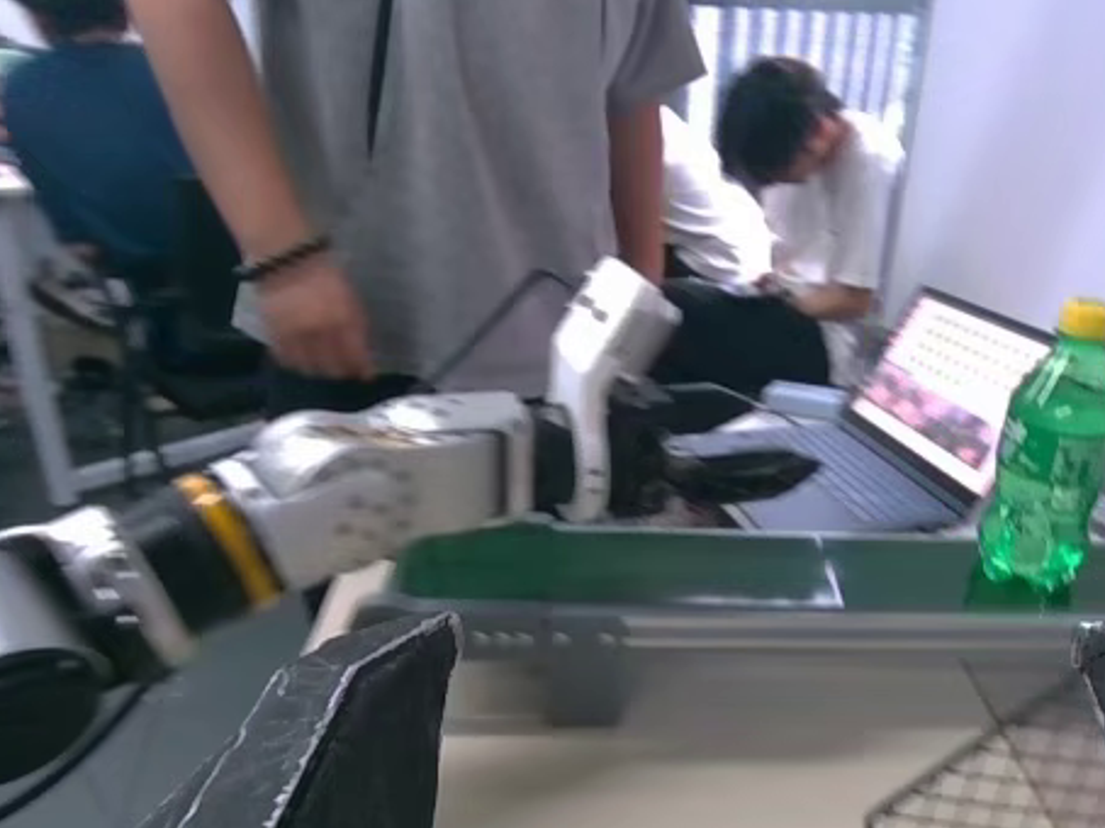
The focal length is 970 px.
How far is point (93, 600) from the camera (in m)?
0.331
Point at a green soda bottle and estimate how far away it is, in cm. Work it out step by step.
Location: (1067, 405)
Opposite edges: (1025, 581), (1094, 302)
Size in pixels = sqrt((1094 - 1025)**2 + (581 - 302)**2) = 287 px
Actual size ~ 15.4 cm
Distance from the camera = focal length * actual size / size in pixels = 970 * 15.4 / 287 = 52.0 cm
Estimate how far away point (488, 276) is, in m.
0.930
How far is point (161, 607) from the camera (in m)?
0.344
